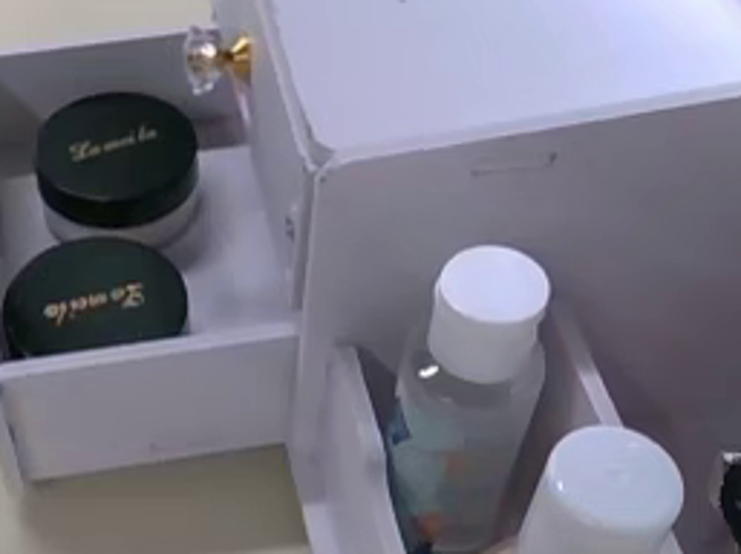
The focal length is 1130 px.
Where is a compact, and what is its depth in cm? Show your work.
Pixel: (119, 154)
Edge pixels: (38, 170), (197, 170)
Size in pixels = 197 - 38 = 159 px
True size: about 5.3 cm
Distance = focal length * true size / size in pixels = 1130 * 5.3 / 159 = 37.7 cm
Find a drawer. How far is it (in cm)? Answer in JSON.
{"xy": [211, 388], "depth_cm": 33.5}
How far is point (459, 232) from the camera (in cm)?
28.4
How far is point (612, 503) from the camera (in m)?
0.216
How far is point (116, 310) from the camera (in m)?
0.338
